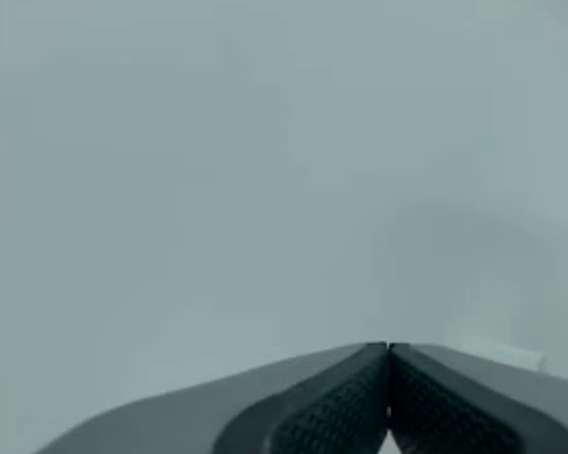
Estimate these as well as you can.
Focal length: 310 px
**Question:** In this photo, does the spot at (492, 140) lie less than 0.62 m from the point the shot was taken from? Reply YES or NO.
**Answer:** YES

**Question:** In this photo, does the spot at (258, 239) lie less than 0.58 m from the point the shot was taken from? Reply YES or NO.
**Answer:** YES

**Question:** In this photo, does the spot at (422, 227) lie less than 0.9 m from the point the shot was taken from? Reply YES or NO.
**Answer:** YES

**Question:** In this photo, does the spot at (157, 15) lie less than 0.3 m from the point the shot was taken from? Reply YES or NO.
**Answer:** NO

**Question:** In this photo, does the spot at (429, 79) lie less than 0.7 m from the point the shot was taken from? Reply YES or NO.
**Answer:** YES

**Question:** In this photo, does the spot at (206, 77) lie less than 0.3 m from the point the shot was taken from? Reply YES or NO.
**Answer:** NO

